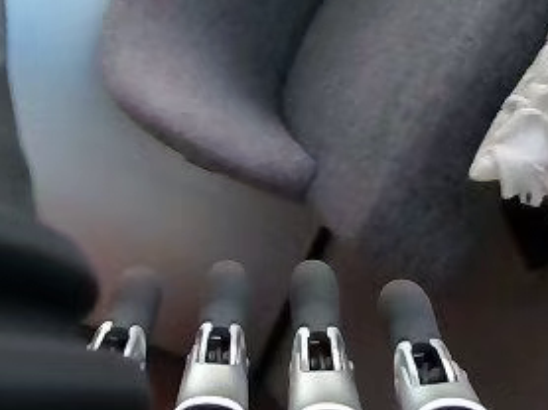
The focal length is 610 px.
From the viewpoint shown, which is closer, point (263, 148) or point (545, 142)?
point (545, 142)

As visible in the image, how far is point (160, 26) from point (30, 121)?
0.39m

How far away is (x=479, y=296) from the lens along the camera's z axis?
1.08m

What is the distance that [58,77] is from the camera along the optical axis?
1.30 m

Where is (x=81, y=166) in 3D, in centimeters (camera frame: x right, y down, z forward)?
(-43.7, -8.7, 136.5)

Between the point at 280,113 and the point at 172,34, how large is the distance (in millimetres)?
257

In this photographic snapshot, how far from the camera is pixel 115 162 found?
138.5 centimetres

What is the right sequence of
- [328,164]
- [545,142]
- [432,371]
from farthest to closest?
[328,164], [545,142], [432,371]

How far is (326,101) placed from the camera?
0.95m

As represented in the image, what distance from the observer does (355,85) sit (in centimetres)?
88.4

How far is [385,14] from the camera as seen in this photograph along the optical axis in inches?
35.20

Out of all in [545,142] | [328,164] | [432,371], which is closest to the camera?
[432,371]

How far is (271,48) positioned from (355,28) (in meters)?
0.28

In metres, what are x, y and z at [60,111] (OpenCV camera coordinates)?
(-0.472, -0.205, 1.319)

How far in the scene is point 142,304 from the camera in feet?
0.44

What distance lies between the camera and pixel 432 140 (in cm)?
72.4

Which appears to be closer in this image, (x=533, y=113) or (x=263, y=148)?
(x=533, y=113)

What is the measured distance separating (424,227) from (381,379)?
536mm

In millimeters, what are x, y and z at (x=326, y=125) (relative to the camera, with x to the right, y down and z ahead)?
(76, -120, 916)

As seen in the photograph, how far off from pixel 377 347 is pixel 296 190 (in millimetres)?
488

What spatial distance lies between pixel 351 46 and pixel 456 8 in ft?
0.75

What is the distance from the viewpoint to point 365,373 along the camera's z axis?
1.24 meters

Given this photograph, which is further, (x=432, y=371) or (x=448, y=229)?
(x=448, y=229)
